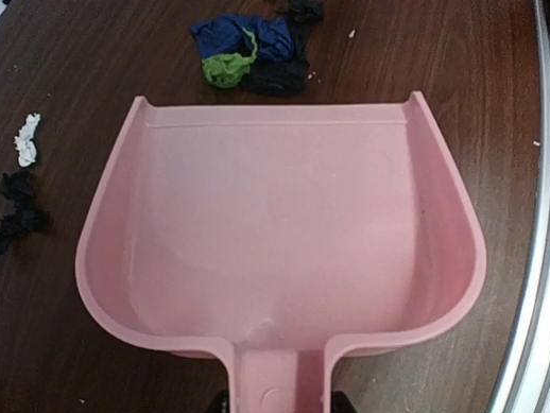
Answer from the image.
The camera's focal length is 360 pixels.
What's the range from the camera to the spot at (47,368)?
The camera is 235 millimetres from the spot at (47,368).
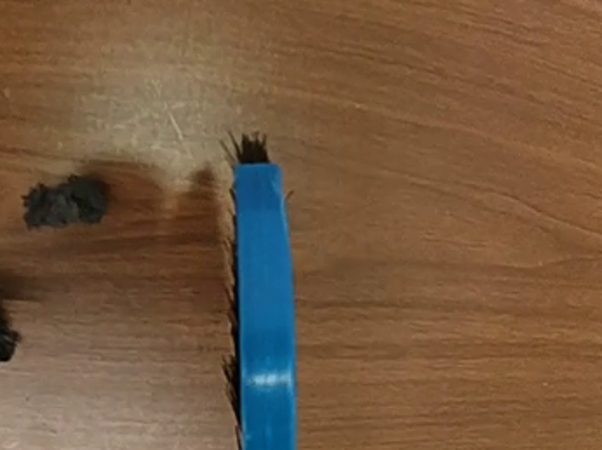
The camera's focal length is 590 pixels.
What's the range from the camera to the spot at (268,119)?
The camera is 224 millimetres from the spot at (268,119).
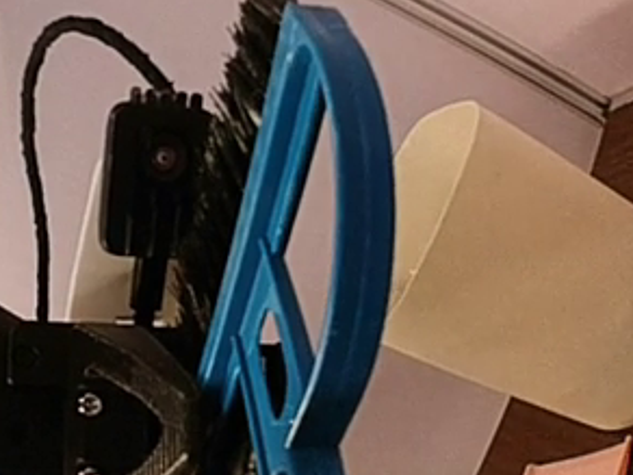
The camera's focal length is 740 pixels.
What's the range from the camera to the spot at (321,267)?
The camera is 846 millimetres from the spot at (321,267).
